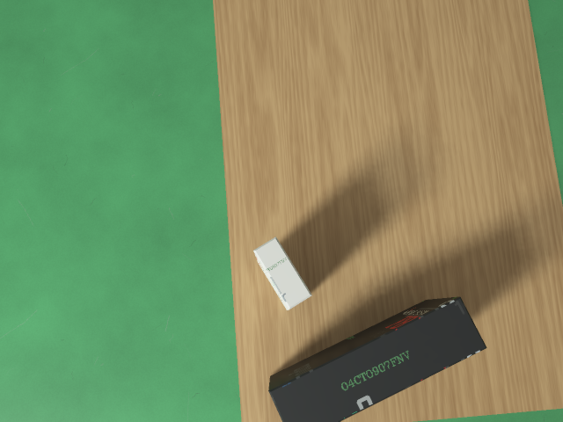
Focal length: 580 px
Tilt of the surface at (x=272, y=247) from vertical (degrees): 89°
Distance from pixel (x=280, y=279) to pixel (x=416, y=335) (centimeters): 7.3 cm
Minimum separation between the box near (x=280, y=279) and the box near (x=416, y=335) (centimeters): 3.1 cm
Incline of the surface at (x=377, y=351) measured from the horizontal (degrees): 0°
